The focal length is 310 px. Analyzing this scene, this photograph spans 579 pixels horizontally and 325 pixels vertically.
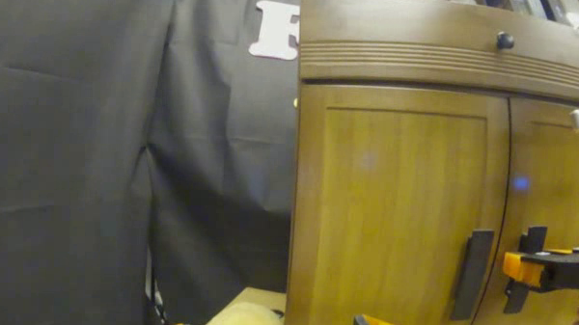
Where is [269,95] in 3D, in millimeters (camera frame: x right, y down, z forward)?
(-60, -236, 940)

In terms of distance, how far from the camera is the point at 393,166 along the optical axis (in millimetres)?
382

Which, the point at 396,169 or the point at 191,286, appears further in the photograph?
the point at 191,286

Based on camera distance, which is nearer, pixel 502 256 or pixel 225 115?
pixel 502 256

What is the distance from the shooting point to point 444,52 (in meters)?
0.359

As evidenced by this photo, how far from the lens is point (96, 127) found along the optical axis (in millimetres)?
717

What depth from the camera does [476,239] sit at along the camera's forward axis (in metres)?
0.354

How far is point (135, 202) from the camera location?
860mm

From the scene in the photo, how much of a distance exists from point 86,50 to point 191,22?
1.356 ft

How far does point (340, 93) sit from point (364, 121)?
5.2 centimetres

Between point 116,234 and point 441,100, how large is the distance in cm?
88.3

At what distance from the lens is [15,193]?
19.30 inches

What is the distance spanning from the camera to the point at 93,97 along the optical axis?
69.7 centimetres

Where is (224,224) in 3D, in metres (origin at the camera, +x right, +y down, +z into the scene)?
(-0.206, 0.224, 0.947)

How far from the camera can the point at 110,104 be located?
75.8 centimetres

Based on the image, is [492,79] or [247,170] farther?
[247,170]

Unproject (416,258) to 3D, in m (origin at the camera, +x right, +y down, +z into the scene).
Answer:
(0.178, 0.150, 0.383)

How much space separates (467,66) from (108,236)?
944 millimetres

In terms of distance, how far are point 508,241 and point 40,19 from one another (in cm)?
108.0

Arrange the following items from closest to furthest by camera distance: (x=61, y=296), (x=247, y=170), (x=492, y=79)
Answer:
(x=492, y=79)
(x=61, y=296)
(x=247, y=170)

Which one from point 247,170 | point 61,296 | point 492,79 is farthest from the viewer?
point 247,170

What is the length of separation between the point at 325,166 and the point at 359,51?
17.9 centimetres

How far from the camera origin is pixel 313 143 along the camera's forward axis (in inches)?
15.46
